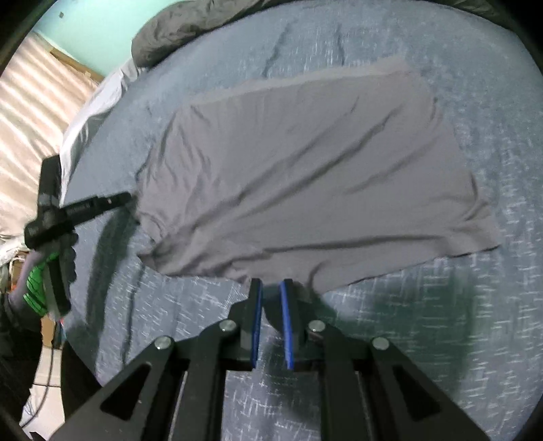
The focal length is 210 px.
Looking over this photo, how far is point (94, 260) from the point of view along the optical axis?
278 mm

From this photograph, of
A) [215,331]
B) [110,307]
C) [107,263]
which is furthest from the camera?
[107,263]

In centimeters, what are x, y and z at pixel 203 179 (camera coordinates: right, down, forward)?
(-7.2, -5.7, 21.0)

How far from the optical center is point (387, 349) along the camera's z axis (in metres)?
0.060

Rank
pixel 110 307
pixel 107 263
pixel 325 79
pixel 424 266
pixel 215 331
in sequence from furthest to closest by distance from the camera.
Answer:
1. pixel 107 263
2. pixel 110 307
3. pixel 325 79
4. pixel 424 266
5. pixel 215 331

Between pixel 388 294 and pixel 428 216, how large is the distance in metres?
0.061

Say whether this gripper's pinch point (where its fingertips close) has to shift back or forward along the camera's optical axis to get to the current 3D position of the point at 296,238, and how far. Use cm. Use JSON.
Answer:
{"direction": "forward", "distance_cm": 2.1}

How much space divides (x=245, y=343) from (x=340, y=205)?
11.3 centimetres

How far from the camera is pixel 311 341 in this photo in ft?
0.245

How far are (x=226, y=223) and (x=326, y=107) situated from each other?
0.148 metres

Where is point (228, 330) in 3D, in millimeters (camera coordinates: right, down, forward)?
(-18, 40, 77)

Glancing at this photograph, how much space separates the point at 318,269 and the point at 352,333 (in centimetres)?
5.0

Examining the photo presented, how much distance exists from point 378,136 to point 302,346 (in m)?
0.164

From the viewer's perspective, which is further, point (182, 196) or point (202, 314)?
point (182, 196)

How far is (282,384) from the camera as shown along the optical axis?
11.8 cm

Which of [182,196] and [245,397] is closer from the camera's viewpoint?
[245,397]

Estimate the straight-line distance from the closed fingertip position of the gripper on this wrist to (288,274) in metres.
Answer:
0.020

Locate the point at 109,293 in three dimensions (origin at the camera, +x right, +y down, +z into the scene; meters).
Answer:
(-0.245, 0.091, 0.233)

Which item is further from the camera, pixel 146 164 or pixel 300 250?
pixel 146 164

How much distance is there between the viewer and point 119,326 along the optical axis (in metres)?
0.203

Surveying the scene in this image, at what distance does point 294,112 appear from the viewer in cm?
18.6

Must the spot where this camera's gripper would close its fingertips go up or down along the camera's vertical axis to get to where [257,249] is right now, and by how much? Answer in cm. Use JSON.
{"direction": "up", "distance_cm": 2.4}

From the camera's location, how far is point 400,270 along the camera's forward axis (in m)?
0.115

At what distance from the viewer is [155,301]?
18.9 cm

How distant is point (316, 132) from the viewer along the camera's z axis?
16.8cm

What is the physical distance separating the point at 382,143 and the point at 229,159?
14.7 centimetres

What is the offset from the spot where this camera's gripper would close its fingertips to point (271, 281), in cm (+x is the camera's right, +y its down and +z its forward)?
(-0.1, -0.1, 1.9)
